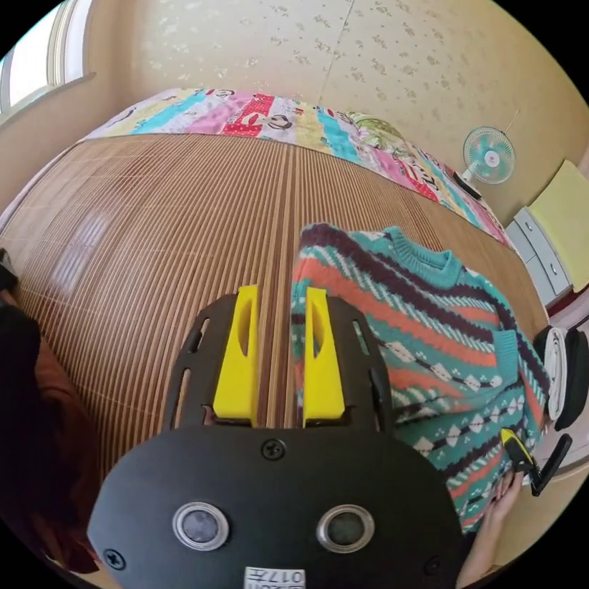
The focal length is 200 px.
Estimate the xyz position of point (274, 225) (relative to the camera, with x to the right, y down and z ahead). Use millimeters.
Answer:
(-34, -121, 340)

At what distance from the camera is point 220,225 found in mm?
311

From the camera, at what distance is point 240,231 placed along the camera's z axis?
0.315 m

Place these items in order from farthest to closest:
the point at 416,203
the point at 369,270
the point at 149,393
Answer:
the point at 416,203 > the point at 369,270 > the point at 149,393

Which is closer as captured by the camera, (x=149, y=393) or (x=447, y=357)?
(x=149, y=393)

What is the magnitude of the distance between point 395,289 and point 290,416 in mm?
233

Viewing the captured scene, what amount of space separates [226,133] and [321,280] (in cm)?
62.3

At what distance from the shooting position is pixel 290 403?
0.212 m

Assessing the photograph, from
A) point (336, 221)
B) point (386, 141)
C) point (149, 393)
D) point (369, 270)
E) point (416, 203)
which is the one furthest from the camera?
point (386, 141)

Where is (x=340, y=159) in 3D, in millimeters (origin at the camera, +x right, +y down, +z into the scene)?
(156, -441, 571)

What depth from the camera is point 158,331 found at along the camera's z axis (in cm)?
21.4

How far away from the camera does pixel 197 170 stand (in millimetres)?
380

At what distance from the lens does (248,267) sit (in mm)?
285

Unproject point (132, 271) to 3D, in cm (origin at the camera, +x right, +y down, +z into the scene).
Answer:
(-23.9, -3.4, 23.9)

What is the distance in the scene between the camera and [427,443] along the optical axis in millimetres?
211

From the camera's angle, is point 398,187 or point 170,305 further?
point 398,187

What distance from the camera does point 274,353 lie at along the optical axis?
23.6 cm

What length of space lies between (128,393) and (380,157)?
1.117 m

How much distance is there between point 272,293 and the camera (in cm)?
27.5

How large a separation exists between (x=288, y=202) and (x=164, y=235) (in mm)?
239

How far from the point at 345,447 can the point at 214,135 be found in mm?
749

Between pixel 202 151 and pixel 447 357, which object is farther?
pixel 202 151

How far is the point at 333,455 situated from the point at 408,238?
1.717 feet
